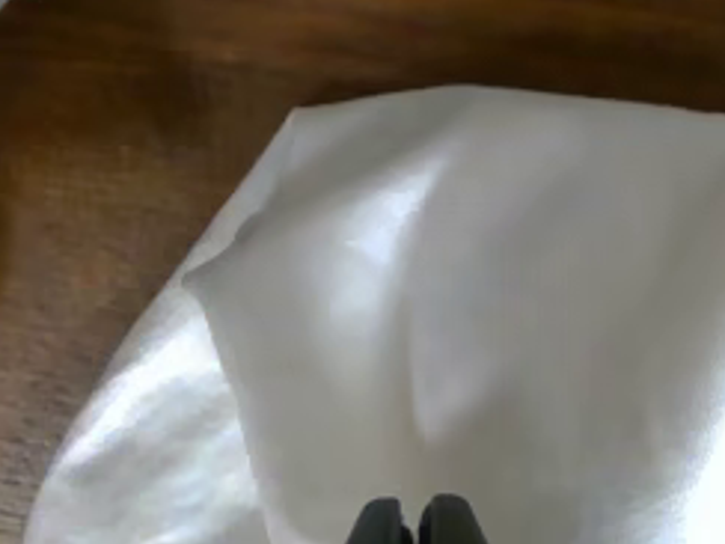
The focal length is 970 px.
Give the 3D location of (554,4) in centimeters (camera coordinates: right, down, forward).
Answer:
(2.8, -3.8, 13.5)

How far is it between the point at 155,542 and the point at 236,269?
0.050 meters

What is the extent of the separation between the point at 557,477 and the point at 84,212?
3.39 inches

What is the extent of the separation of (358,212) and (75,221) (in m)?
0.054

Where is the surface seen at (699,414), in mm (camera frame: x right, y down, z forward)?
(41, 17, 115)

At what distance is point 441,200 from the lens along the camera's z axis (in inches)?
5.10

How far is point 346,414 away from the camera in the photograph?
0.134m

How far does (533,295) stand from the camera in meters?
0.127

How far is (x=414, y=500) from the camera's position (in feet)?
0.427

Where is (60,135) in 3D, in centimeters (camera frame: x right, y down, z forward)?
(-4.8, -2.2, 15.6)

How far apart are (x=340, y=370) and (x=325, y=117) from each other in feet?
0.121

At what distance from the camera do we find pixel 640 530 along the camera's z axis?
0.117 metres

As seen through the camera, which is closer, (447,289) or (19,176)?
(447,289)

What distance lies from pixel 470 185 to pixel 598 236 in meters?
0.018

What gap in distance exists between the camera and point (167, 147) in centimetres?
15.3

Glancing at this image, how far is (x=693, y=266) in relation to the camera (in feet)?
0.392

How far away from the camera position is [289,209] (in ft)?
0.449

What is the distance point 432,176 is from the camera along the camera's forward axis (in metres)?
0.130

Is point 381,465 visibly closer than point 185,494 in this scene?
Yes

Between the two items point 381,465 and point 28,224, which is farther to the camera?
point 28,224

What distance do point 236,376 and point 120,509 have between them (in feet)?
0.123
